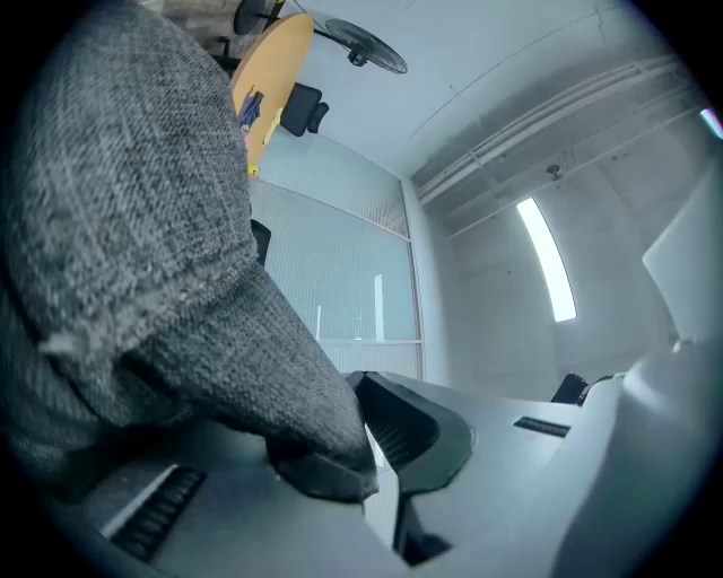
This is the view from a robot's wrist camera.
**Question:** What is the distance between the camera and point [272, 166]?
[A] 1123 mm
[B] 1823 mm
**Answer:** [A]

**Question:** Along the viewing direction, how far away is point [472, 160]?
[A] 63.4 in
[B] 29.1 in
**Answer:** [A]

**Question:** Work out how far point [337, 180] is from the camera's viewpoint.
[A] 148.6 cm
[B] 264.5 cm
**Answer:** [A]

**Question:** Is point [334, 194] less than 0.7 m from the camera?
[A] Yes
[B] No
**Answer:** [B]

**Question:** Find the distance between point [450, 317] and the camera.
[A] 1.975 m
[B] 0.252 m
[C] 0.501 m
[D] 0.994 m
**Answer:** [A]

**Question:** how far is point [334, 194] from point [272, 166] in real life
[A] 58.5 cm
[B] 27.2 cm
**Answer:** [A]

